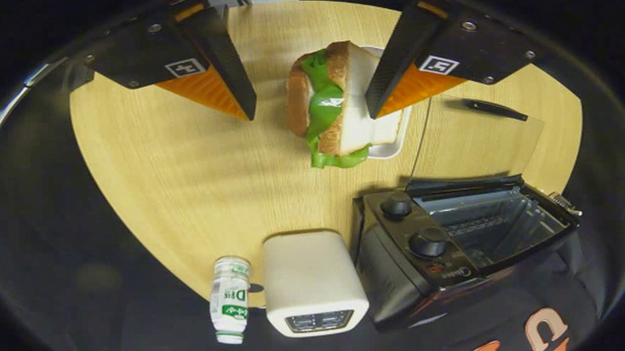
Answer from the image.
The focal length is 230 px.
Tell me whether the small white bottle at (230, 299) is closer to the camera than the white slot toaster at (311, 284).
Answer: No.
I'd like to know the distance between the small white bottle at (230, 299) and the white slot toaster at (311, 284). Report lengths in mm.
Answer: 146 mm.
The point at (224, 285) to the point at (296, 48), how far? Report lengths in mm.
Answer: 379 mm.
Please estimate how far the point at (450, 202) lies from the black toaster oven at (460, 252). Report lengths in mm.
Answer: 150 mm.
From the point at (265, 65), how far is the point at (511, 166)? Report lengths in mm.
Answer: 487 mm.
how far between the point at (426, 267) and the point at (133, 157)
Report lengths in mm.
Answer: 358 mm.
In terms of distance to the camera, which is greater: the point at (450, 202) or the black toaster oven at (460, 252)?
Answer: The point at (450, 202).
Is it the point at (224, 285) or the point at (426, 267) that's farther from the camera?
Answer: The point at (224, 285).
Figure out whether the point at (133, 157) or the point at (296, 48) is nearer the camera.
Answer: The point at (296, 48).
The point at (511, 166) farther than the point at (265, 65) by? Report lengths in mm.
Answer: 148 mm.
